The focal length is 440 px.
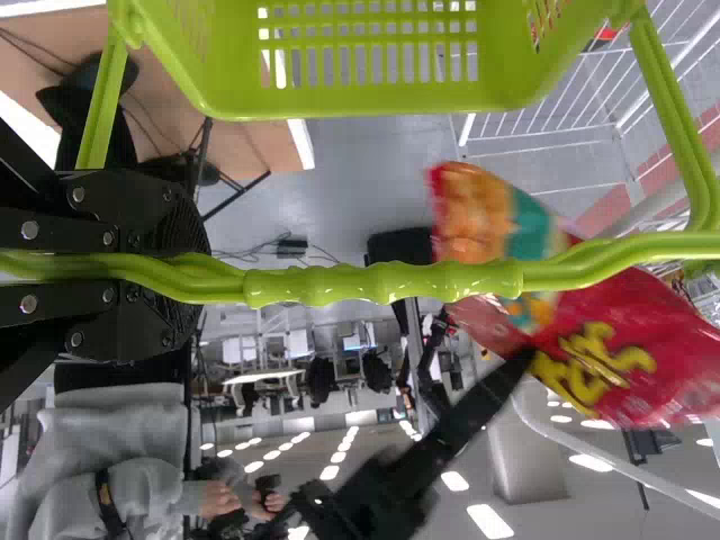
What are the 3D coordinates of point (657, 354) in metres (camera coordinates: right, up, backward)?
(0.157, -0.047, -0.230)

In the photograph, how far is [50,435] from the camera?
1.177m

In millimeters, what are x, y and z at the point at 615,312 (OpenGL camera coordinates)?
(140, -25, -240)

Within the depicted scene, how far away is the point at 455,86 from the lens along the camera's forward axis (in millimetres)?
323

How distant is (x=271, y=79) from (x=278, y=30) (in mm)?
35

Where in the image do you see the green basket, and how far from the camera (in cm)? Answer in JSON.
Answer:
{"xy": [339, 95], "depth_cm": 31.9}

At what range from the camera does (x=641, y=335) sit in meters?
0.234

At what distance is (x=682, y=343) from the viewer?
0.736 ft

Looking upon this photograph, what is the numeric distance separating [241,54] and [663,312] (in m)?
0.303

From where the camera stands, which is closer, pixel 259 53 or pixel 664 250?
pixel 664 250

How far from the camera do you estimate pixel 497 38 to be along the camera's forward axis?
1.034ft

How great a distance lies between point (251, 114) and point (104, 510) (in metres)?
1.169

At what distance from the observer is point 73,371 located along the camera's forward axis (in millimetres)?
1291

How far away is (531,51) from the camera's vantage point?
0.283 metres

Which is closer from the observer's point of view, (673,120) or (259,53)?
(673,120)

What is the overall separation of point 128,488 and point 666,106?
1.324 metres

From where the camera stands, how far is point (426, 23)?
1.087 feet
